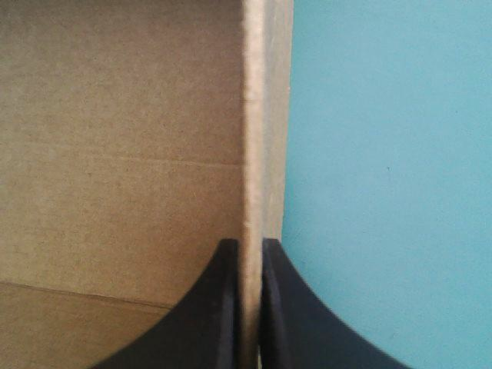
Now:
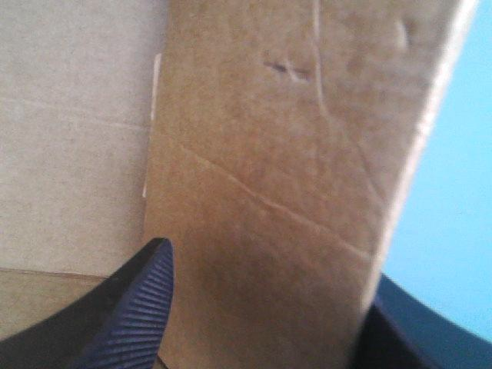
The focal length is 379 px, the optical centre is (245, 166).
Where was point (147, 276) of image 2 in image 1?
on the gripper
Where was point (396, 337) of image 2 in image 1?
on the gripper
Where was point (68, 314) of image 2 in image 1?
on the gripper
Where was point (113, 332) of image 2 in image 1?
on the gripper
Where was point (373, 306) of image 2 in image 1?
on the gripper
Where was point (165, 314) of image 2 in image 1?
on the gripper
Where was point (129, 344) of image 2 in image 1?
on the gripper
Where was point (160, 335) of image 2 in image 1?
on the gripper
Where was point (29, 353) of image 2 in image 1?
on the gripper
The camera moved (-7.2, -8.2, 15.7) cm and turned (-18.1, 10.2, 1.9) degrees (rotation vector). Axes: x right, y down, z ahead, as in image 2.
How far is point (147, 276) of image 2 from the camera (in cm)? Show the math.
Match in image 1: it moves with the camera, so can't triangulate
Depth by eye: about 9.5 cm
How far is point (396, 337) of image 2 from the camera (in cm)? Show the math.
Match in image 1: it moves with the camera, so can't triangulate
Depth by eye: about 7.1 cm
